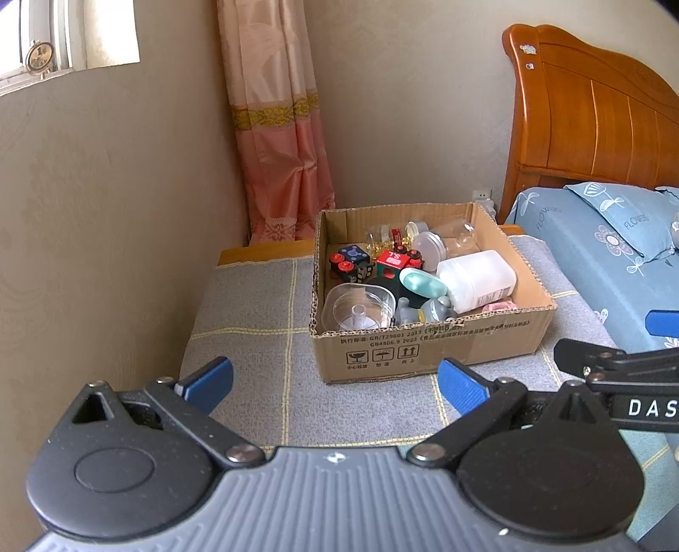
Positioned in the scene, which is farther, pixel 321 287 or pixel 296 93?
pixel 296 93

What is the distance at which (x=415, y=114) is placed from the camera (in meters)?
0.975

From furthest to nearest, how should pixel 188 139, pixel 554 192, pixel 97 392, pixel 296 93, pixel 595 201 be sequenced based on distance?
pixel 554 192 > pixel 595 201 > pixel 296 93 > pixel 188 139 > pixel 97 392

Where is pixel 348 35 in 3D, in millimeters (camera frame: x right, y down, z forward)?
(41, -815, 799)

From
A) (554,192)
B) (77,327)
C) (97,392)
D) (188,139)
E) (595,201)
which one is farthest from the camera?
(554,192)

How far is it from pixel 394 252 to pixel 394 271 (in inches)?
1.38

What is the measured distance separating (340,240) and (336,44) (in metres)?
0.791

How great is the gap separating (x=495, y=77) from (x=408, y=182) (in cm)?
55.2

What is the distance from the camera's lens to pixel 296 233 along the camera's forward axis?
2.807ft

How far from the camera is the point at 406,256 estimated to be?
1.334 feet

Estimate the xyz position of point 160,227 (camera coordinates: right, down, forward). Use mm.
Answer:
(-270, -89, 429)

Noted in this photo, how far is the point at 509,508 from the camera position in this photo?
0.039m

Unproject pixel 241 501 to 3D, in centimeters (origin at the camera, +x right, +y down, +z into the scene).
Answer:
(-1.7, 3.9, 4.5)

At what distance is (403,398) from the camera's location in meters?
0.299

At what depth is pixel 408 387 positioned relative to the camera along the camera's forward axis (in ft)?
1.016

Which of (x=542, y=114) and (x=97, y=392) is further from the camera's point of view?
(x=542, y=114)

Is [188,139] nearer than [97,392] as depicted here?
No

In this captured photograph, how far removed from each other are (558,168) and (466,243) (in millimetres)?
796

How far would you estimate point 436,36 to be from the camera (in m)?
0.783

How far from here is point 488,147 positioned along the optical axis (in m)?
1.041

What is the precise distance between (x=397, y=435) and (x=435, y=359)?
84 millimetres

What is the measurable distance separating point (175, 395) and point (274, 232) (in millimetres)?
783

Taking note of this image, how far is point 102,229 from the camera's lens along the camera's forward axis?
290 mm
